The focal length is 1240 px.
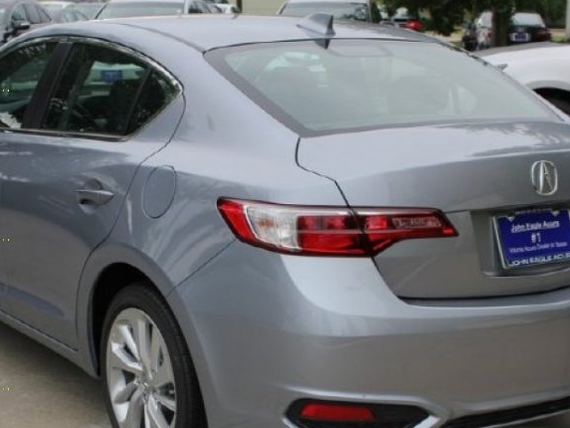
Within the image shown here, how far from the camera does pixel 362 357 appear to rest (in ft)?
12.0

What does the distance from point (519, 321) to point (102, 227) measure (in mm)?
1541

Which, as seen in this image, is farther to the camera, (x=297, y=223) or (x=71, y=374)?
(x=71, y=374)

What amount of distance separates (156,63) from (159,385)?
1.22 meters

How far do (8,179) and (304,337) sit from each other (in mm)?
2058

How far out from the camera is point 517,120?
4.43 m

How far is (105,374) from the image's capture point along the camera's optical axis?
15.1 ft

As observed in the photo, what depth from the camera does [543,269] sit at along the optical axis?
12.9 feet

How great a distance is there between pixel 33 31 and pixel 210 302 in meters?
2.43

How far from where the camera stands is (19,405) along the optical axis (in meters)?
5.14

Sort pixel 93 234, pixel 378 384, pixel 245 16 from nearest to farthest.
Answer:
pixel 378 384
pixel 93 234
pixel 245 16

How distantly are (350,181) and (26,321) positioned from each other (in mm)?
2018

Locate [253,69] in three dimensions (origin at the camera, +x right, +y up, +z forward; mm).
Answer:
(-115, 522, 4508)

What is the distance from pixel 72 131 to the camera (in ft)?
16.3

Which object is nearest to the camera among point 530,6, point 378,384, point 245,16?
point 378,384

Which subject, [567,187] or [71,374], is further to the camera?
[71,374]

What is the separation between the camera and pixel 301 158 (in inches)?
153

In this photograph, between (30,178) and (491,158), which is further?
(30,178)

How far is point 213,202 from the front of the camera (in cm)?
393

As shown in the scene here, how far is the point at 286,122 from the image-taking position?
13.5 ft

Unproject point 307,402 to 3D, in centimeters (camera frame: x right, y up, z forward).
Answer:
(7, -56, 371)

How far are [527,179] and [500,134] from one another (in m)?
0.31

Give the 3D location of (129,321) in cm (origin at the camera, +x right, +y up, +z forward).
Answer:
(-55, -38, 436)
